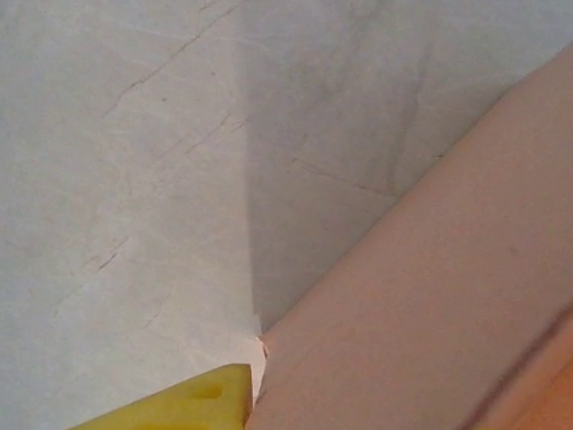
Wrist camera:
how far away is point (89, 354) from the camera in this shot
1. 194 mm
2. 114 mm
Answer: 1. 194 mm
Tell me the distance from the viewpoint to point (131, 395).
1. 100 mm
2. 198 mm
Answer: 2. 198 mm
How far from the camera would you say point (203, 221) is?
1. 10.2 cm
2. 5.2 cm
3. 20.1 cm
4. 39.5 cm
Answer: 3. 20.1 cm
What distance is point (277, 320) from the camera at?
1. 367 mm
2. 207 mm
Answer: 2. 207 mm
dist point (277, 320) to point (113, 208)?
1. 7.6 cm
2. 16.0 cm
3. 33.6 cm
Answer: 1. 7.6 cm
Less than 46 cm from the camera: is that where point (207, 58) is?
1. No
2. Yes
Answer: 2. Yes
